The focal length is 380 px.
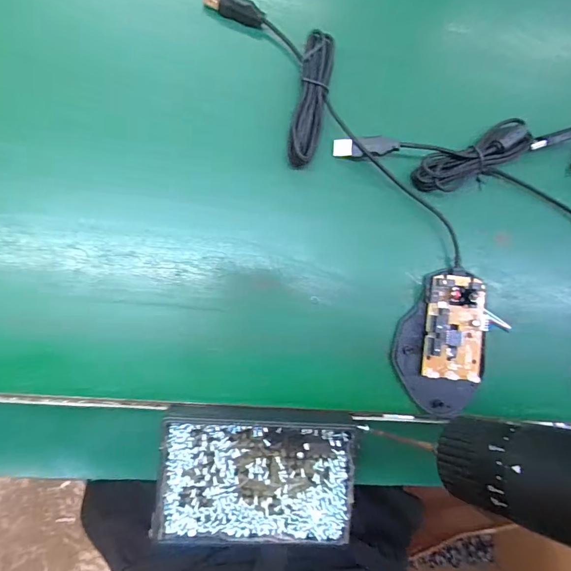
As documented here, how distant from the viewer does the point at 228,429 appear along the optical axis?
273mm

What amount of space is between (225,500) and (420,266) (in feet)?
0.757

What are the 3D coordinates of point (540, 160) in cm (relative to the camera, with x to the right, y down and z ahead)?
(20.5, -10.1, 31.8)

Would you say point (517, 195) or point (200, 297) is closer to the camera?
point (200, 297)

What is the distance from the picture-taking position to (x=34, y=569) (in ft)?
3.046

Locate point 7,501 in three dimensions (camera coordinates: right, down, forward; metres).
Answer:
(-0.697, 0.541, 0.938)

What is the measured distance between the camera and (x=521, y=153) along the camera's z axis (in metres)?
0.312

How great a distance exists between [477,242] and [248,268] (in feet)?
0.604

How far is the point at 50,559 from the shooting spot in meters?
0.932

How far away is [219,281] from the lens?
28.6 cm

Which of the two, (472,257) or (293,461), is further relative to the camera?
(472,257)

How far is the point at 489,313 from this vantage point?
0.308 metres

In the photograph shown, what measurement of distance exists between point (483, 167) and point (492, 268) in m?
0.082

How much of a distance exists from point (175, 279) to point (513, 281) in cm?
27.1

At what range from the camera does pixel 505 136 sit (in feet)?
0.996

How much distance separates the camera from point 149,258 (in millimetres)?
279

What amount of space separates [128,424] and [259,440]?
0.094 metres

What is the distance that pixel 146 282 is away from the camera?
0.279m

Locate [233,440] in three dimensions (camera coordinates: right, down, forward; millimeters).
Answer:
(-38, 112, 276)

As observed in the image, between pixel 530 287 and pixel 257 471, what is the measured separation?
26.5cm

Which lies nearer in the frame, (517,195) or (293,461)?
(293,461)
